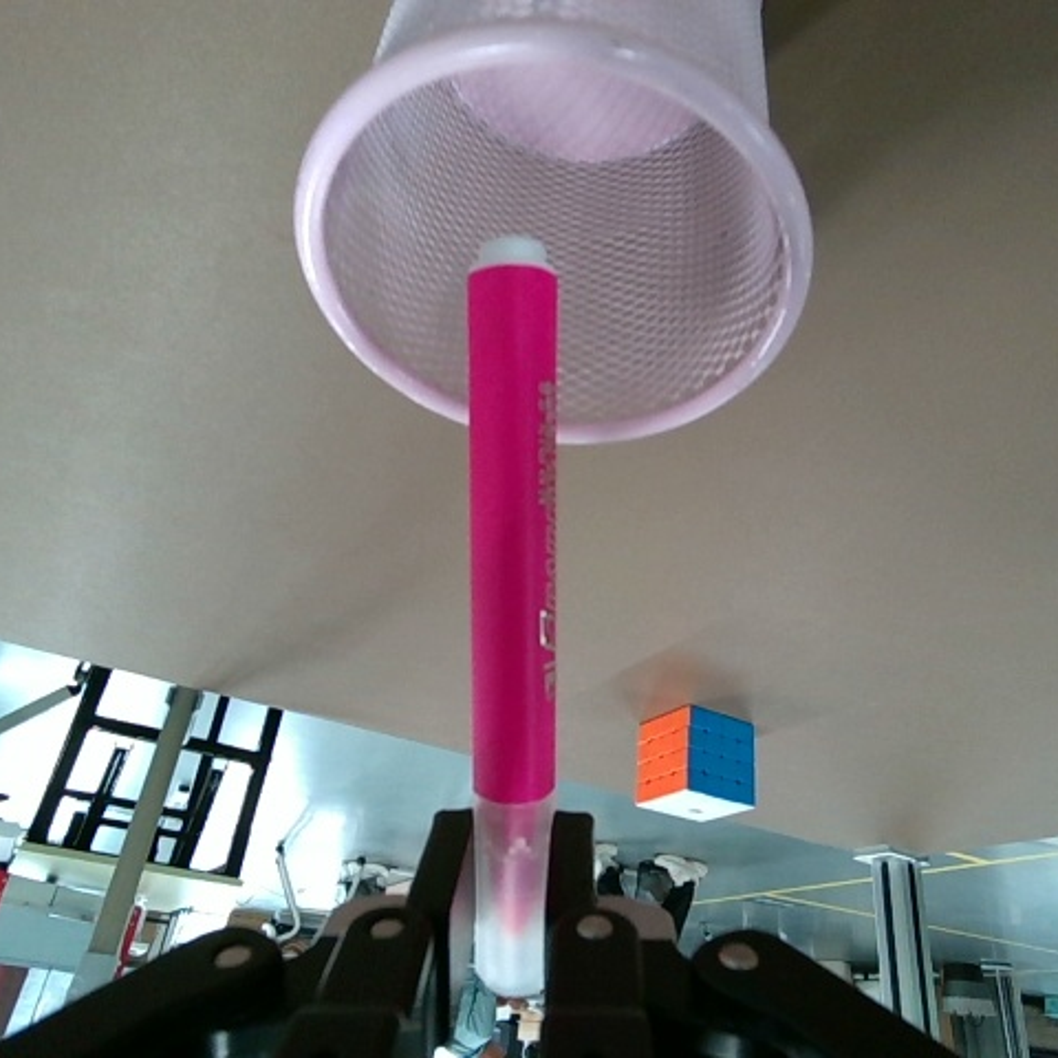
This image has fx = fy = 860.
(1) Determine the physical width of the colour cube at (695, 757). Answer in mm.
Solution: 81
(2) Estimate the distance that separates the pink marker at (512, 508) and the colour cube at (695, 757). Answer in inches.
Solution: 18.1
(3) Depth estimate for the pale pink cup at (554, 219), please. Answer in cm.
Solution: 21.1
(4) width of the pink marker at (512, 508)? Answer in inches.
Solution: 0.6
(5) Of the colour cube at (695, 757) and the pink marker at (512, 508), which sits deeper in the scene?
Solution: colour cube
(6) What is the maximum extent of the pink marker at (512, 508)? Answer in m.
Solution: 0.126
